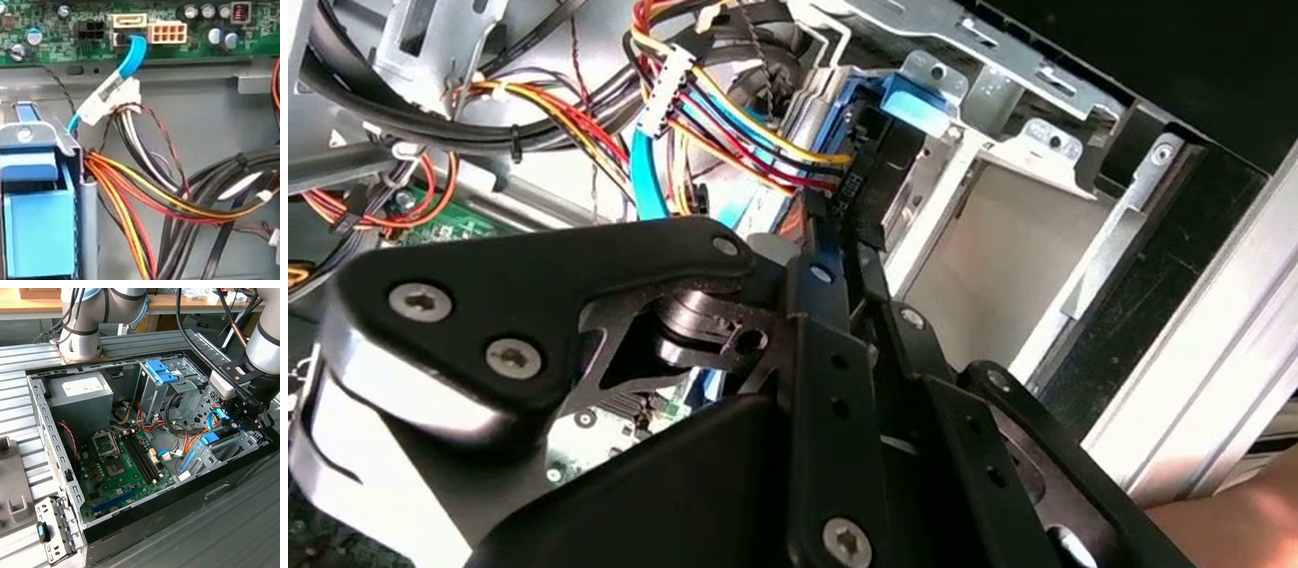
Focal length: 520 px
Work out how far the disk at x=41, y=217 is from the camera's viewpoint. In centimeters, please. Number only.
15.7
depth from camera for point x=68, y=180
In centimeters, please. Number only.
16.1
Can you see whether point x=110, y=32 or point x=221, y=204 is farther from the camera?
point x=221, y=204
